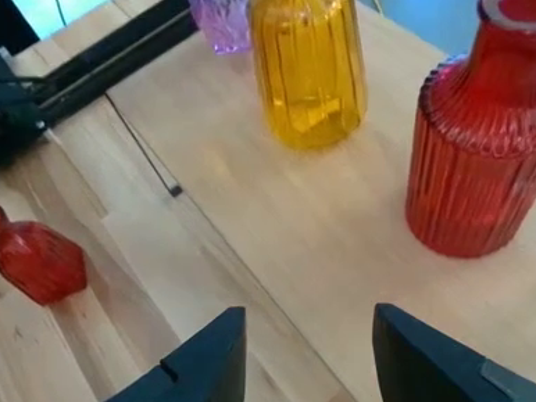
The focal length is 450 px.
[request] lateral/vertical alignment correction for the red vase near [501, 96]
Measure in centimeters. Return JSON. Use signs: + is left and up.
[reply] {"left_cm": -7.2, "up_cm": 5.0}
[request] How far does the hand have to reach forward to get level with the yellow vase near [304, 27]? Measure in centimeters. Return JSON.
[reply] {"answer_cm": 15.1}
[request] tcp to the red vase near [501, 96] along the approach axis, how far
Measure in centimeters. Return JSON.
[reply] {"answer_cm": 7.2}
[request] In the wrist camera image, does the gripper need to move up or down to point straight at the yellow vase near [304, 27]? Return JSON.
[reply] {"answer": "up"}
